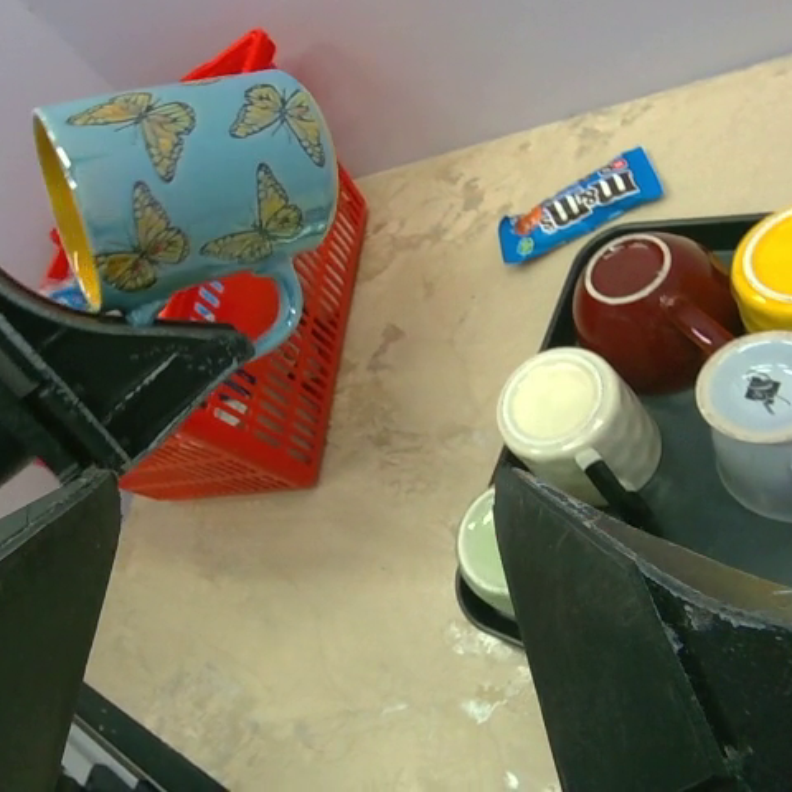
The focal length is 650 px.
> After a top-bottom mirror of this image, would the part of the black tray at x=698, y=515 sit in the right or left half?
Right
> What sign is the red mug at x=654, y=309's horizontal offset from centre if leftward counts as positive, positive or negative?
Negative
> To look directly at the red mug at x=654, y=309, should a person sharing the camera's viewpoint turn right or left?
Right
